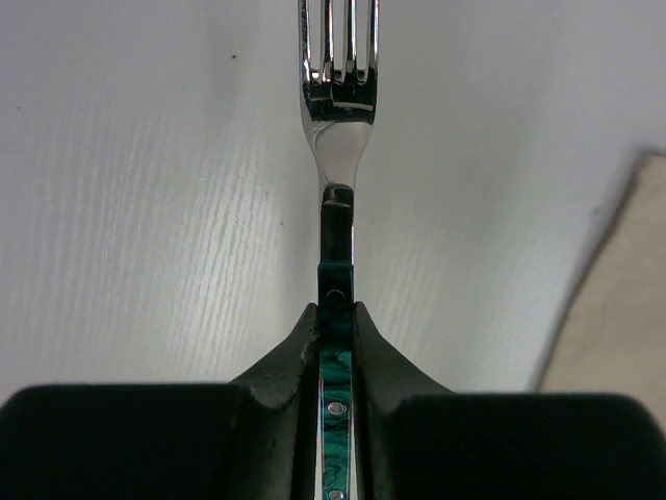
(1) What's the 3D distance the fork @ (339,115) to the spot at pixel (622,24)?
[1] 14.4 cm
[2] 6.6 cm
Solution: 1
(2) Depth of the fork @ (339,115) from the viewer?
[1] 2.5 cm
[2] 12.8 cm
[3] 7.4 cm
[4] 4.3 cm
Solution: 2
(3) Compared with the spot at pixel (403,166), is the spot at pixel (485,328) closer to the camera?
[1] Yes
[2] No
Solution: 2
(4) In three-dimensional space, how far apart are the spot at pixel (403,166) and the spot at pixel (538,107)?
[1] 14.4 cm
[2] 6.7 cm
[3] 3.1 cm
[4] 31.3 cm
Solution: 2
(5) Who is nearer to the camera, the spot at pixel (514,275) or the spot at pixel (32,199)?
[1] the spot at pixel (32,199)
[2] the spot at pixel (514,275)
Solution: 1
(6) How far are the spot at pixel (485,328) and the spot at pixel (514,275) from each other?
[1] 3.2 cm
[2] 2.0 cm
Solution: 1
